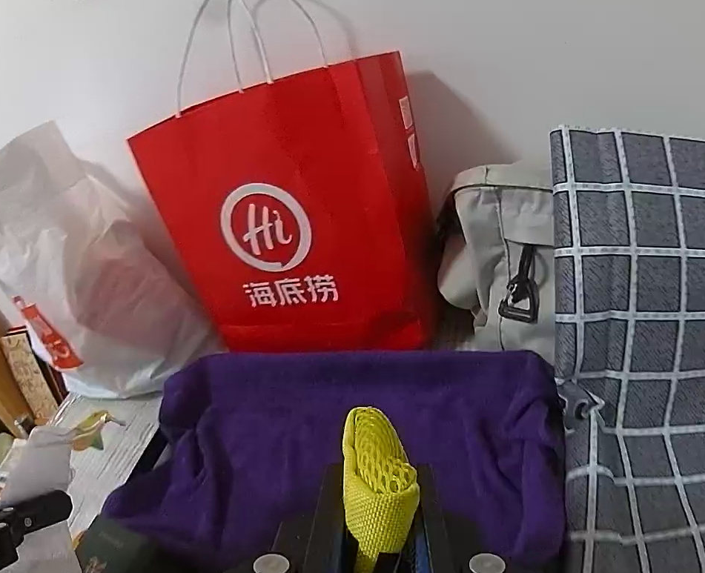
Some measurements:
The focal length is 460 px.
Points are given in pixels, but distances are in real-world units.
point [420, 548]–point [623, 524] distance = 22.4 centimeters.
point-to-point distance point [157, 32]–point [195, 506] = 49.0 centimeters.
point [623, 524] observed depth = 21.2 centimeters.
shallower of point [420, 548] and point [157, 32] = Point [420, 548].
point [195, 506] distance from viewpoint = 32.6 centimeters.
